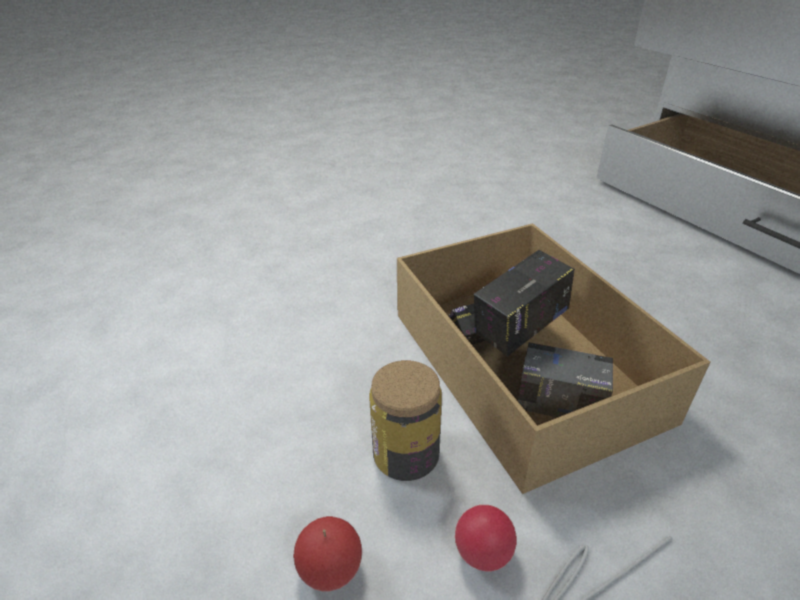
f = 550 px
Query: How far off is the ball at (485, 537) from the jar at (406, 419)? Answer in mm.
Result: ~146 millimeters
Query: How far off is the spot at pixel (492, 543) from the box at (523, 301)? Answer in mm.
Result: ~300 millimeters
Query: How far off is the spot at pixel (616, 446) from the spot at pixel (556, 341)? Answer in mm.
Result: ~219 millimeters
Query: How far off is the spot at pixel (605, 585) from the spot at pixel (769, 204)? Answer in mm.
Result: ~793 millimeters
